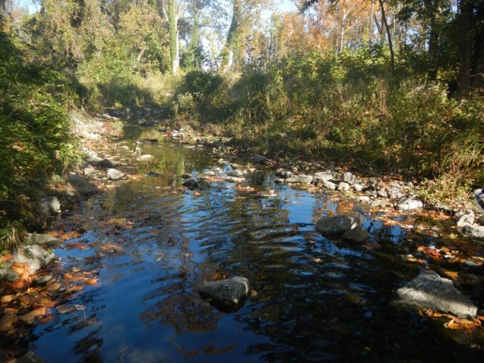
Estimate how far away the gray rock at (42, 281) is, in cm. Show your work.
Endpoints: (33, 282), (52, 278)
Physical span ≈ 23.0 cm
Span in the image = √((52 - 33)² + (282 - 278)²) = 19 px
Focal length ≈ 340 px
Distance from the camera = focal length × physical span / span in the image = 340 × 23.0 / 19 = 411.6 cm
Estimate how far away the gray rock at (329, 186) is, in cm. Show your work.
Endpoints: (322, 183), (336, 187)
Physical span ≈ 37.7 cm
Span in the image = √((336 - 322)² + (187 - 183)²) = 15 px
Distance from the camera = focal length × physical span / span in the image = 340 × 37.7 / 15 = 854.5 cm
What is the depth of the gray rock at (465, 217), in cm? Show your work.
Endpoints: (456, 221), (475, 216)
Physical span ≈ 36.4 cm
Span in the image = √((475 - 456)² + (221 - 216)²) = 20 px
Distance from the camera = focal length × physical span / span in the image = 340 × 36.4 / 20 = 618.8 cm
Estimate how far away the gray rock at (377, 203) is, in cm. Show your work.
Endpoints: (370, 203), (387, 203)
Physical span ≈ 36.2 cm
Span in the image = 387 - 370 = 17 px
Distance from the camera = focal length × physical span / span in the image = 340 × 36.2 / 17 = 724.0 cm
